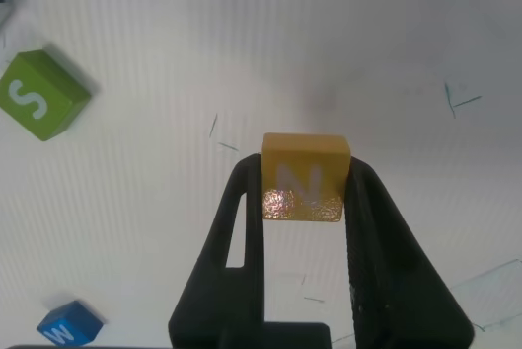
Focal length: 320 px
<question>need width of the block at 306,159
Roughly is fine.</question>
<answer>The block at 306,159: about 3 cm.</answer>
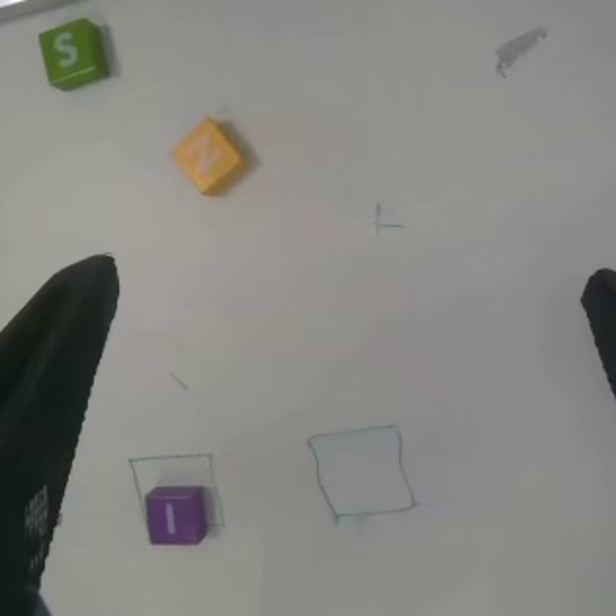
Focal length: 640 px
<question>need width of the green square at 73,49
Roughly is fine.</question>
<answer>The green square at 73,49: about 3 cm.</answer>
